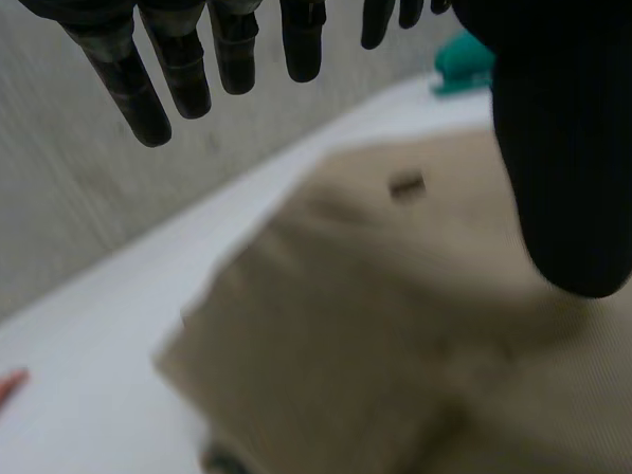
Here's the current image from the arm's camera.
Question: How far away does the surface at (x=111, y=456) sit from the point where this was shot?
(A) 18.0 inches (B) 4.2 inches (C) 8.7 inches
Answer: C

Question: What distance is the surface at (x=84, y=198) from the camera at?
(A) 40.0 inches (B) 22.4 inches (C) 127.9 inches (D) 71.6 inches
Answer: B

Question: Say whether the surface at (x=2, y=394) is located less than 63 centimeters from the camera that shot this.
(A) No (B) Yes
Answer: B

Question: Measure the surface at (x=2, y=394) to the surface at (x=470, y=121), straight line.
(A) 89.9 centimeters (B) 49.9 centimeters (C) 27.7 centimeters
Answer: B

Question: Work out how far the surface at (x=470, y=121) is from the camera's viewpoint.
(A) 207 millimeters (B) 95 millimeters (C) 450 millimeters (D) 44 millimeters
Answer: C

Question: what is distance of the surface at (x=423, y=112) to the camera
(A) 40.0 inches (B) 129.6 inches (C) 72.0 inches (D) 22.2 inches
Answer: D

